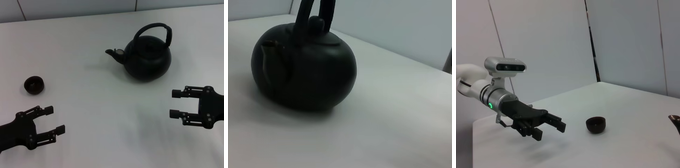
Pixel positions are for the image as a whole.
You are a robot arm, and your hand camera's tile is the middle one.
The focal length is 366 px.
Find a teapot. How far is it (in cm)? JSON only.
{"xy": [304, 66], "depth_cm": 40.7}
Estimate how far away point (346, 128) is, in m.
0.433
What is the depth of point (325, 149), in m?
0.378
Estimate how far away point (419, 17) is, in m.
0.817
